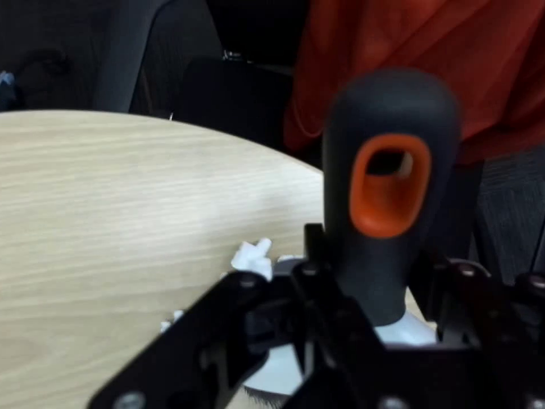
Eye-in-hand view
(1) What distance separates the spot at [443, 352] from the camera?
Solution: 9.3 centimeters
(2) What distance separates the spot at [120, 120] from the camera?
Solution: 33.9 centimeters
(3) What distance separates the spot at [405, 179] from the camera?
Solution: 12.4 centimeters
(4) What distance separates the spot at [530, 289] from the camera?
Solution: 11.4 centimeters
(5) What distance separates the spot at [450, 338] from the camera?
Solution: 11.1 centimeters
